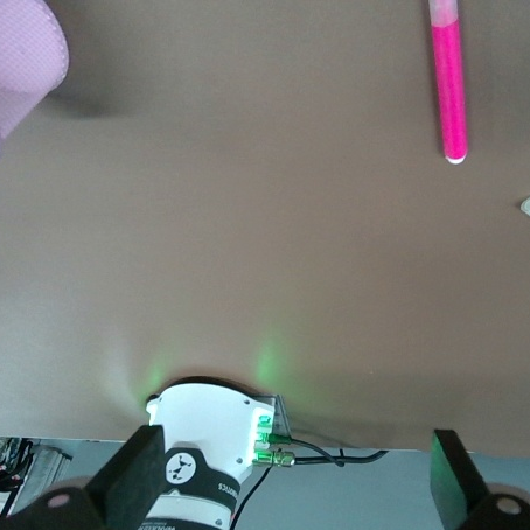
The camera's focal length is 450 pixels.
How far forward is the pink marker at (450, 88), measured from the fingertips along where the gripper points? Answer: About 13.9 centimetres.
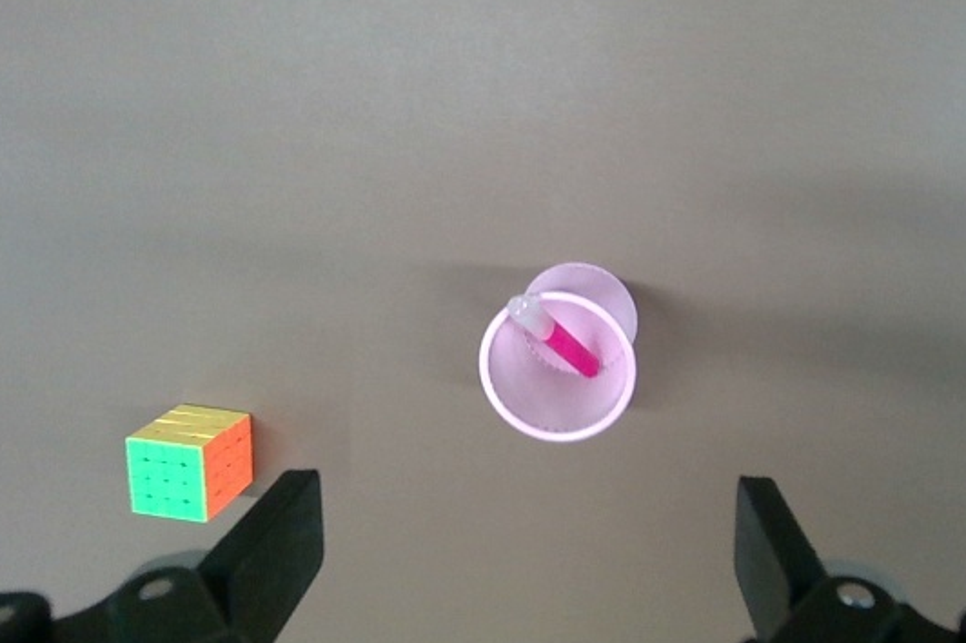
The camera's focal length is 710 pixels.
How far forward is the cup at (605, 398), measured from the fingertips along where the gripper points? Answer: About 26.7 centimetres.
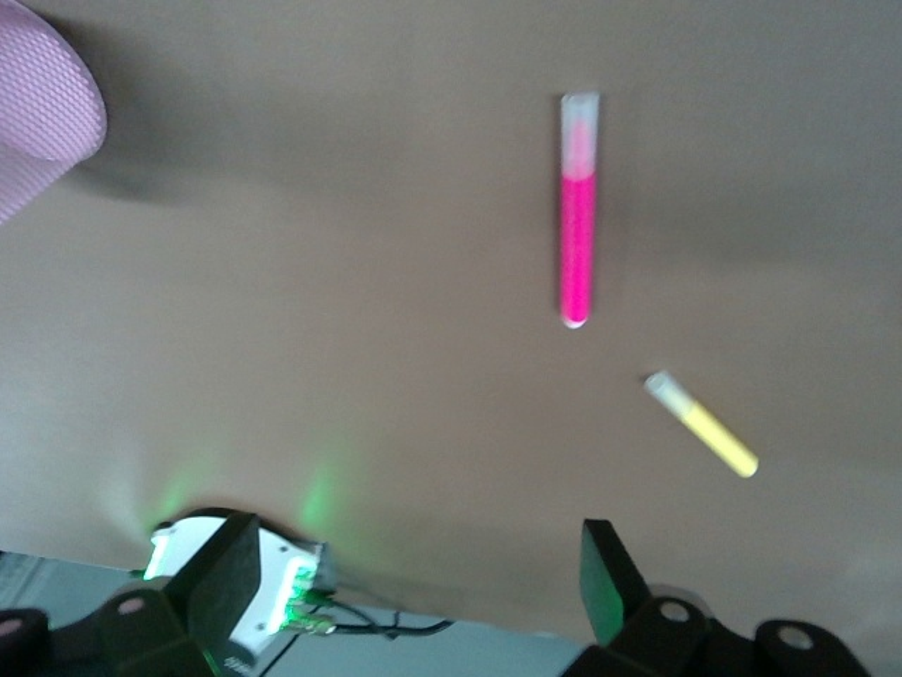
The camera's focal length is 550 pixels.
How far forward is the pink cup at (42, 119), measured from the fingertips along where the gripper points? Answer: About 8.6 centimetres.
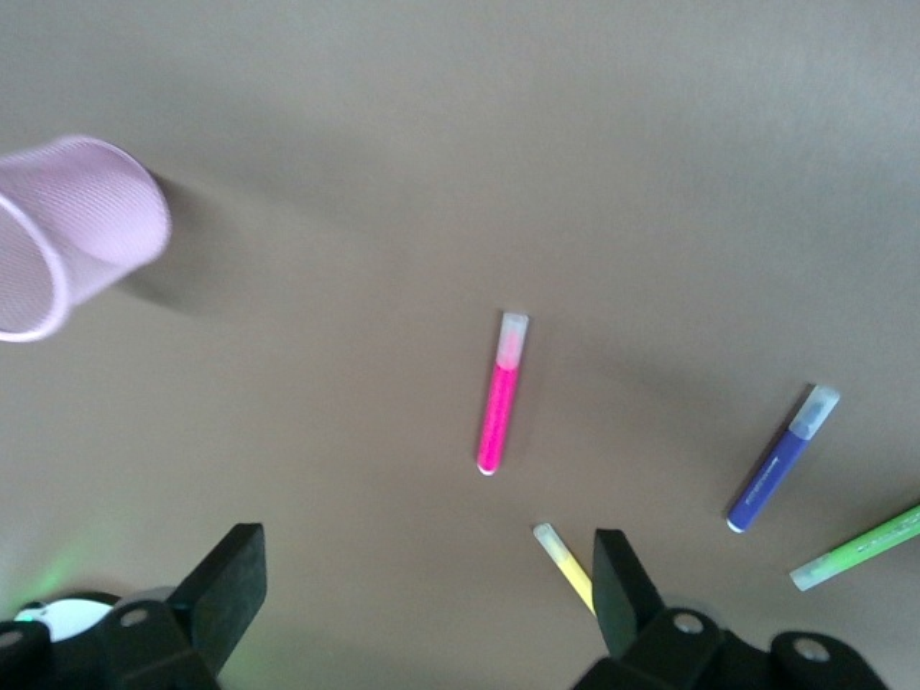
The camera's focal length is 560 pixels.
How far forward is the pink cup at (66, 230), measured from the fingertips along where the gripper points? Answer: About 12.1 centimetres.
